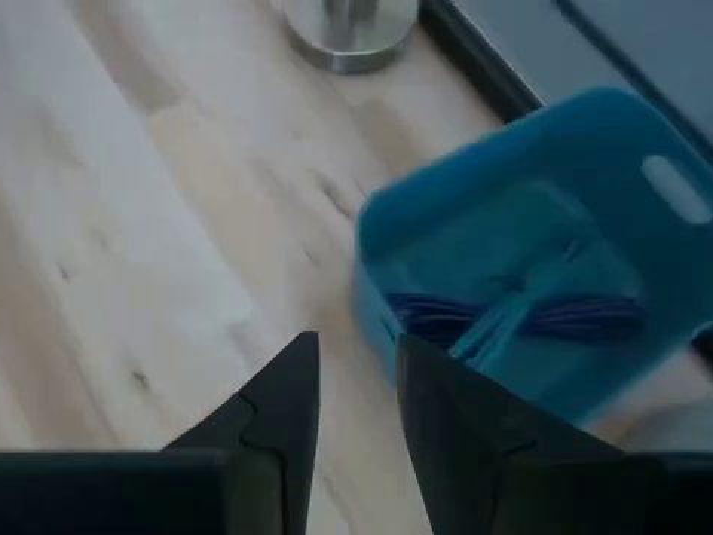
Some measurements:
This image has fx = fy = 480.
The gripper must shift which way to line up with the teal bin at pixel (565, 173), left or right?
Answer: That's right.
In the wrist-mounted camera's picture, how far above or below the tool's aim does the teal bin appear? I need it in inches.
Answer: A correction of 0.2 inches up.
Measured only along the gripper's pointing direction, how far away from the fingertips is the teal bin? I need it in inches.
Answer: 8.6 inches along the approach axis.
